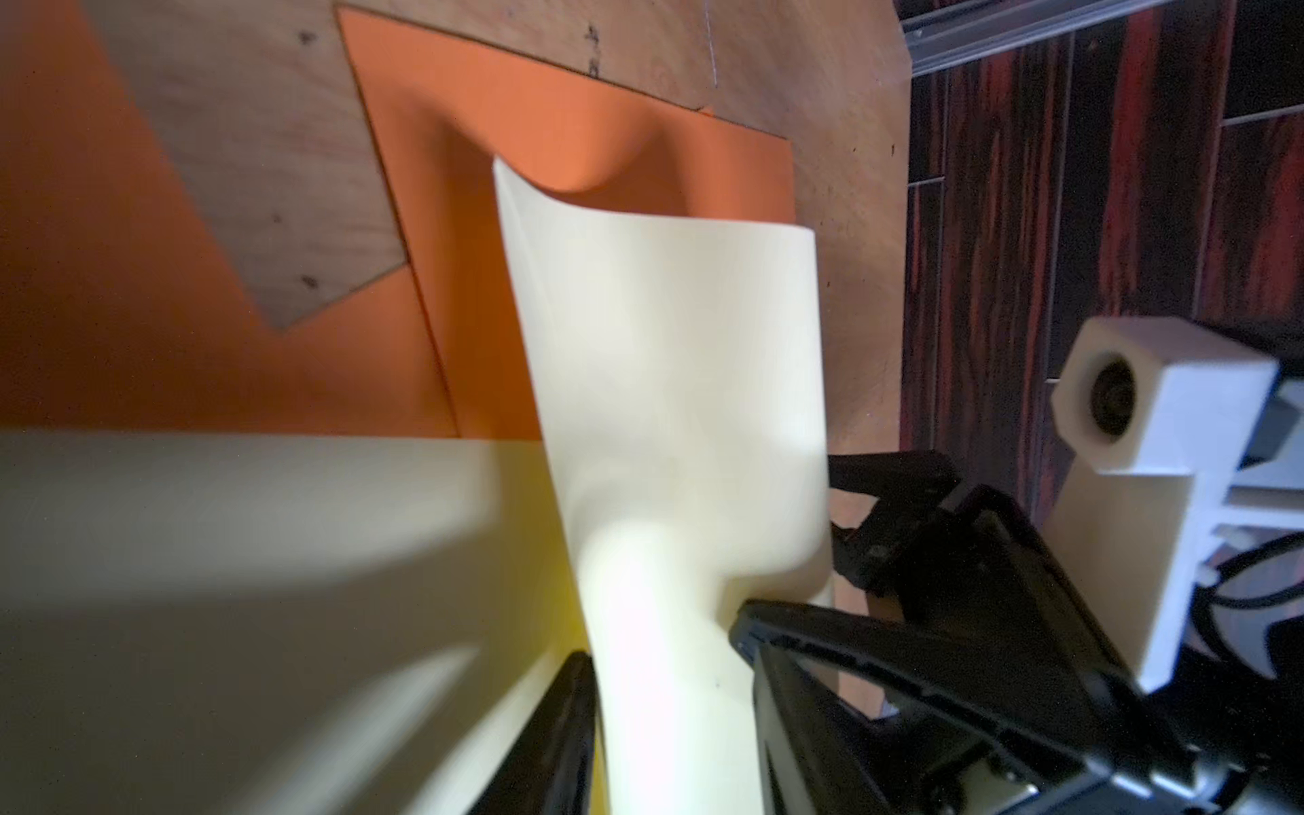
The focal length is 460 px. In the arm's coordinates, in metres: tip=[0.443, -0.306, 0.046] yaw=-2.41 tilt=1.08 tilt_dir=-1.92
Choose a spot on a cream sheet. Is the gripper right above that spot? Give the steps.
Cream sheet: pixel (670, 353)
Where the gripper would land: (612, 650)
Offset right in the picture ~ 0.010 m
Offset up in the picture ~ 0.062 m
Picture right, in the arm's axes = (cos(yaw), sin(yaw)) = (cos(-2.41), sin(-2.41)) = (-0.744, -0.668)
Picture up, in the arm's axes = (-sin(yaw), cos(yaw)) = (0.668, -0.744)
Move = offset right * picture right + offset up * picture up = 0.010 * (-0.744, -0.668) + 0.062 * (0.668, -0.744) = (0.034, -0.053) m
Goal = tip + move = (0.443, -0.306) + (0.034, -0.053) = (0.477, -0.359) m
Distance to move = sqrt(0.034**2 + (-0.053)**2) = 0.063 m
Lined up (within 0.02 m)? 0.063 >= 0.02, so no
